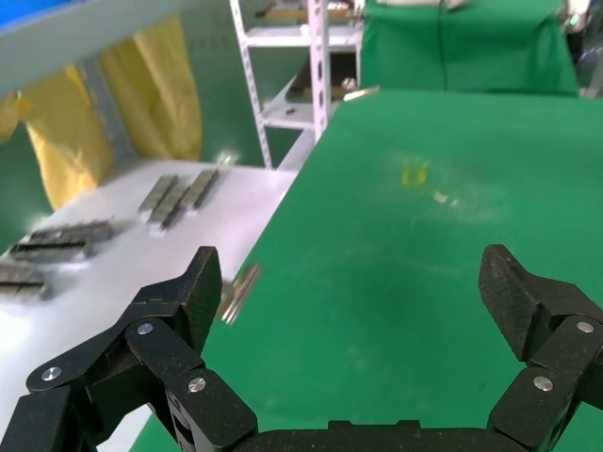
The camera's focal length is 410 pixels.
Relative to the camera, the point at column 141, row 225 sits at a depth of 697 mm.
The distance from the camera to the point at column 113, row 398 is 100 mm.
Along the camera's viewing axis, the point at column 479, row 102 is 714 mm out.
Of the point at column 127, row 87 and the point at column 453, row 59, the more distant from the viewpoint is the point at column 453, row 59.
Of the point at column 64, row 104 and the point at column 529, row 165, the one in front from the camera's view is the point at column 529, row 165.
